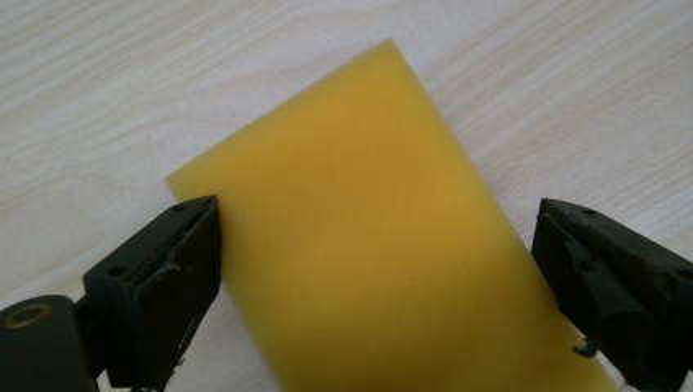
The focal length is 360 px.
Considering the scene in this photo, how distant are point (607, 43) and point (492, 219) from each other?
0.286 feet

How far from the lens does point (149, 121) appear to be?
129 mm

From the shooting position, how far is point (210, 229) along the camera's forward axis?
0.088 meters

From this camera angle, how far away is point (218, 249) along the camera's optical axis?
9.4 centimetres

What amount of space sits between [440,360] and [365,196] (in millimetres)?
47

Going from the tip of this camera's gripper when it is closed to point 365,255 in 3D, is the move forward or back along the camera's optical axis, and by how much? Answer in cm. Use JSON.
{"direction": "back", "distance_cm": 1.8}

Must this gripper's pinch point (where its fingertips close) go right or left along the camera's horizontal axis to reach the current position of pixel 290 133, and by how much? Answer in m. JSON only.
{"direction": "left", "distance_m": 0.026}

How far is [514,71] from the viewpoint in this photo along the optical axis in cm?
12.7

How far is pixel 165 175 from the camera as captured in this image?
4.98 inches

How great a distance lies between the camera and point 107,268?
0.201 feet

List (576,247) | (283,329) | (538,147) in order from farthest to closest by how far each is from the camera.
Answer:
(538,147), (283,329), (576,247)

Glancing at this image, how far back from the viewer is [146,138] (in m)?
0.128

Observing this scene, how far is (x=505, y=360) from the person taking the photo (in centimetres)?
9.1

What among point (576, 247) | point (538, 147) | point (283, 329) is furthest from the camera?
point (538, 147)

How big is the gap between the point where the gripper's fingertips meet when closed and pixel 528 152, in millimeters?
60

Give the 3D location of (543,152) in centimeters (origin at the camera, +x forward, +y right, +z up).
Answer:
(12.4, 6.9, 1.5)

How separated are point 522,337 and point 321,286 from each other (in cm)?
5.3

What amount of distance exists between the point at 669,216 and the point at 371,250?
107mm

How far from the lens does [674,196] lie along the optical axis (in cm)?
12.1

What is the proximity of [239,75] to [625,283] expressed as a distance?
0.127 m

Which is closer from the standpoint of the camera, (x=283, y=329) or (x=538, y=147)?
(x=283, y=329)

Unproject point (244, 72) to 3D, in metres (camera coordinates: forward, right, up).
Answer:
(0.130, -0.038, 0.045)

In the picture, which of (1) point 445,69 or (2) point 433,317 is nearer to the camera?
(2) point 433,317

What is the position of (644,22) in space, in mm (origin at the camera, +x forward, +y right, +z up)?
(128, 108, 63)

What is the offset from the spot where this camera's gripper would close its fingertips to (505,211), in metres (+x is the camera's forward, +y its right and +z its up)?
(0.009, 0.046, 0.002)

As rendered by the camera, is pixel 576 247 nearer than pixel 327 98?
Yes

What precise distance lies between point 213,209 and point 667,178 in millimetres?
149
